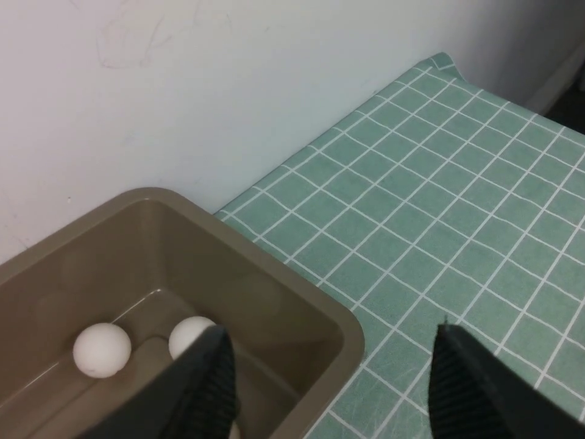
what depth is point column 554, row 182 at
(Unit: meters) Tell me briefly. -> Looking through the camera, point column 554, row 182 is about 0.645 meters away.
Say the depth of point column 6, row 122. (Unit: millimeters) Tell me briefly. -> The estimated depth of point column 6, row 122 from the camera is 340 millimeters.
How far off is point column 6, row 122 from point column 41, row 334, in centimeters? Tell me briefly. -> Measured in 3D, the distance from point column 41, row 334 to point column 6, row 122 is 16.4 centimeters.
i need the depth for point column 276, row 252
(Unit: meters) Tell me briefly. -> From where the picture was taken, point column 276, row 252 is about 0.537 meters away.
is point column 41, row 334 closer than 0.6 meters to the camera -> Yes.
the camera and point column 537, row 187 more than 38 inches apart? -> No.
